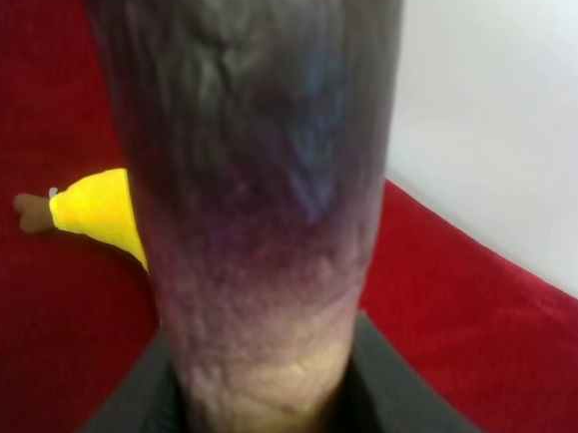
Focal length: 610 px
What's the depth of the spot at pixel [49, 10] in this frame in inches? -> 19.3 inches
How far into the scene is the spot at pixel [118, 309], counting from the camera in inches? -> 14.2 inches
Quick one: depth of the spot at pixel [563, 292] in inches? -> 17.3 inches
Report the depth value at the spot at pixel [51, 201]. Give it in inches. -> 14.6 inches
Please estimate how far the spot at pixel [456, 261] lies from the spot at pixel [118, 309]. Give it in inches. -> 9.1 inches
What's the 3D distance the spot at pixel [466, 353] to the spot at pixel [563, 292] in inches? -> 3.9 inches
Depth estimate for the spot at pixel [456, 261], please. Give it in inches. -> 17.1 inches
